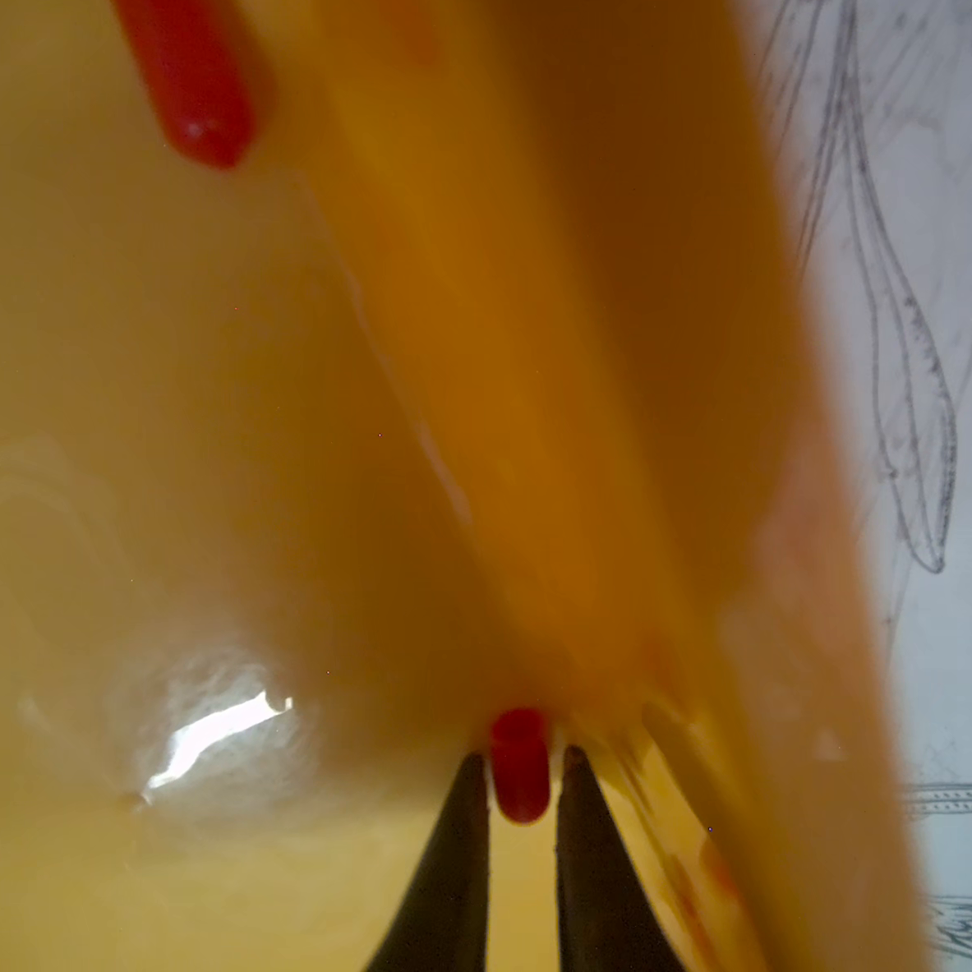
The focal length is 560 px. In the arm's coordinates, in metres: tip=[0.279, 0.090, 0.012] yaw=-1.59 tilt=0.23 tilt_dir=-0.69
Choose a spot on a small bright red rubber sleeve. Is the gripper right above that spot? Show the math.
Small bright red rubber sleeve: at (517, 754)
Where the gripper would land: (524, 785)
Error right in the picture ≈ -0.001 m
Error up in the picture ≈ 0.007 m
Picture right, in the arm's axes = (cos(yaw), sin(yaw)) = (cos(-1.59), sin(-1.59)) = (-0.019, -1.000)
Picture up, in the arm's axes = (-sin(yaw), cos(yaw)) = (1.000, -0.019)
Move = error right * picture right + error up * picture up = -0.001 * (-0.019, -1.000) + 0.007 * (1.000, -0.019) = (0.007, 0.001) m
New position = tip + move = (0.279, 0.090) + (0.007, 0.001) = (0.286, 0.091) m
Distance to move = sqrt(0.007^2 + 0.001^2) = 0.007 m
Lined up (within 0.02 m)? 0.007 < 0.02, so yes
